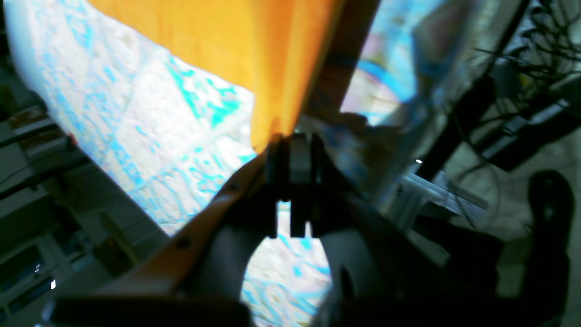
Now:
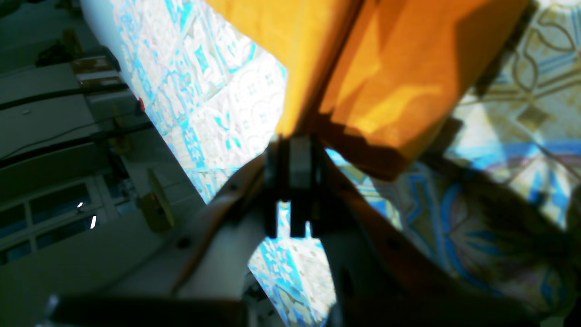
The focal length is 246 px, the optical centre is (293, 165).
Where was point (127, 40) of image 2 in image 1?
[49, 77]
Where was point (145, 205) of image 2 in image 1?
[103, 253]
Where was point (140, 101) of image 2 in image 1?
[70, 135]
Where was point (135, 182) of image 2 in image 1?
[89, 232]
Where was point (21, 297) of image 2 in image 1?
out of view
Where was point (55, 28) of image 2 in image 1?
out of view
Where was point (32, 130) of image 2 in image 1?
out of view
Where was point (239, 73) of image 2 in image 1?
[139, 77]
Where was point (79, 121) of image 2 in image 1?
[14, 179]
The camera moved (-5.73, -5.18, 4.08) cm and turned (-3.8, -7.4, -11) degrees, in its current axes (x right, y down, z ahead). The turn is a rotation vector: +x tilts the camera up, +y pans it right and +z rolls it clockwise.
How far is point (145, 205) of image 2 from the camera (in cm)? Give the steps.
Match in image 1: (103, 253)
Lens distortion: small
With the camera's turn undone = (103, 253) rotated by (3.8, 7.4, 11) degrees = (142, 198)
Parallax in y = 198 - 205 = -7 px, too small to triangulate
Depth ≈ 189.6 cm
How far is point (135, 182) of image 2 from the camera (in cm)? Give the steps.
Match in image 1: (89, 232)
Lens distortion: small
With the camera's turn undone = (89, 232) rotated by (3.8, 7.4, 11) degrees = (133, 177)
Parallax in y = 177 - 182 = -5 px, too small to triangulate
Depth ≈ 213.2 cm
